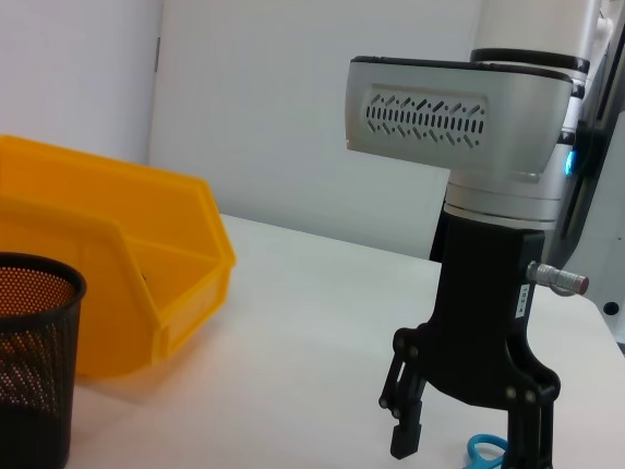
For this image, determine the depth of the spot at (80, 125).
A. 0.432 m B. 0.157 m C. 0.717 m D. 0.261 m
C.
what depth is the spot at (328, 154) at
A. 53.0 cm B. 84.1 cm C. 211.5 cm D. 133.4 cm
B.
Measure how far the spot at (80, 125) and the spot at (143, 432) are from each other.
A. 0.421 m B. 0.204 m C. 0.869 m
A.
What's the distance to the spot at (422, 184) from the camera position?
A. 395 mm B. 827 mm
B.
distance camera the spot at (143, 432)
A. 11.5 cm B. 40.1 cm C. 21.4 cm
B.
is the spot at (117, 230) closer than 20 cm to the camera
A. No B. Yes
A.
